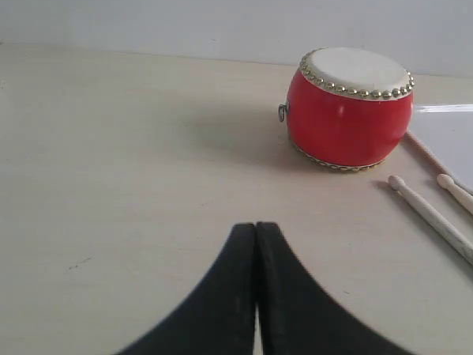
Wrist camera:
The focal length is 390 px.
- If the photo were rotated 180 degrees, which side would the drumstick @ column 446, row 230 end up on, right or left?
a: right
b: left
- b
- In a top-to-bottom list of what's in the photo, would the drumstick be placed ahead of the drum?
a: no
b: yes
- a
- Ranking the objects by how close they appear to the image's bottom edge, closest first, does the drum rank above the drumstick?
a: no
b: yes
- a
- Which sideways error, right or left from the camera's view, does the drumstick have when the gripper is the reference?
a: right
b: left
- a
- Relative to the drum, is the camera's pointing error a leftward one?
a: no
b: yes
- b
